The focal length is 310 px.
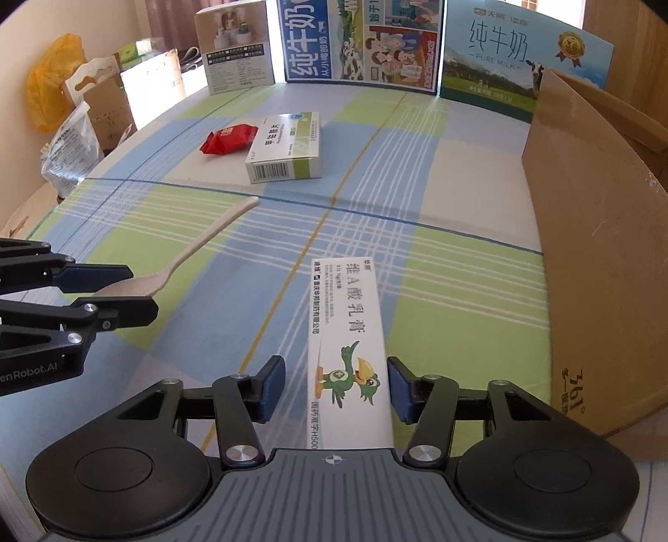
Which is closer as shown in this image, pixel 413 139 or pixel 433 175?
pixel 433 175

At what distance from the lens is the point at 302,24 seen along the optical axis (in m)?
0.386

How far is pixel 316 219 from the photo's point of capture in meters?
0.253

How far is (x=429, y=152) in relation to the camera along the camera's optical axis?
1.032 ft

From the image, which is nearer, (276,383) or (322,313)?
(276,383)

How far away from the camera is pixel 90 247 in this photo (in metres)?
0.255

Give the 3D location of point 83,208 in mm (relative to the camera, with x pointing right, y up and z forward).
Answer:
(-328, 105, 303)

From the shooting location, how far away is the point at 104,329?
0.127 metres

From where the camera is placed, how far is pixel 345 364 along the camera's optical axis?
13.0 cm

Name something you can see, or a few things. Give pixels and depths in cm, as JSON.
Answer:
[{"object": "long white ointment box", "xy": [349, 355], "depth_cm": 13.3}]

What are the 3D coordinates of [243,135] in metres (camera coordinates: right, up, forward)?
(-0.104, 0.177, 0.320)

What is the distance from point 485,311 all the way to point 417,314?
4.9cm

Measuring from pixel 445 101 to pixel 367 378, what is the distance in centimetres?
48.5

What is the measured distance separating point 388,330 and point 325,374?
0.237 feet

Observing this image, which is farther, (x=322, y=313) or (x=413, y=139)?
(x=413, y=139)

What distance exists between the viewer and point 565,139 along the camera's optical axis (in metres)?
0.173

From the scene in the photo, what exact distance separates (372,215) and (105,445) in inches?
9.47

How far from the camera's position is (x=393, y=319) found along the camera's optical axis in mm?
193
